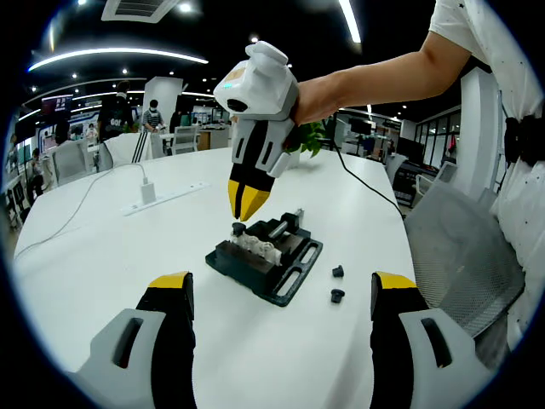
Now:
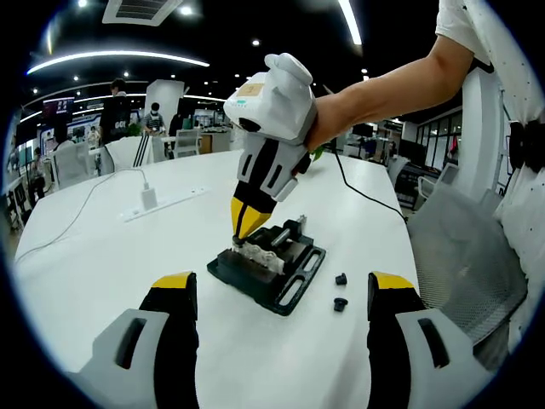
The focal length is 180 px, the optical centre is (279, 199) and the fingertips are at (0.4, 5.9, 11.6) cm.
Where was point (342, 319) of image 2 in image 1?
[340, 311]
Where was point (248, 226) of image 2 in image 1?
[247, 206]
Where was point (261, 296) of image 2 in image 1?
[259, 287]
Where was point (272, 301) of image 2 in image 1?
[269, 291]
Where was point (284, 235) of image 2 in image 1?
[282, 228]
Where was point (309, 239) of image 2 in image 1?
[306, 232]
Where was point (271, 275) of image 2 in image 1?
[268, 266]
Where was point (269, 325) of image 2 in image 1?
[267, 317]
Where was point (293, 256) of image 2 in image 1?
[290, 248]
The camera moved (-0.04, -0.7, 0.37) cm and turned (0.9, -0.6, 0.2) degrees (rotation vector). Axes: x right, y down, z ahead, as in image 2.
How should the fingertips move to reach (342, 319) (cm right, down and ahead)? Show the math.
Match in image 1: (340, 311)
Lens distortion: too large to triangulate
Estimated depth ≈ 17.6 cm
Right of the camera ≈ 7.8 cm
Down from the camera ≈ 14.8 cm
Offset = (right, down, depth) - fingertips = (7.8, 14.8, 17.6) - (0.4, 5.9, 11.6) = (7.4, 8.9, 6.0) cm
If I closed now, would that point be between the fingertips? no
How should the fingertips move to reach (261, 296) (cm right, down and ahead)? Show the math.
Match in image 1: (259, 287)
Lens distortion: too large to triangulate
Estimated depth ≈ 18.7 cm
Right of the camera ≈ -2.0 cm
Down from the camera ≈ 11.3 cm
Offset = (right, down, depth) - fingertips = (-2.0, 11.3, 18.7) - (0.4, 5.9, 11.6) = (-2.4, 5.4, 7.1) cm
If I closed now, would that point be between the fingertips? no
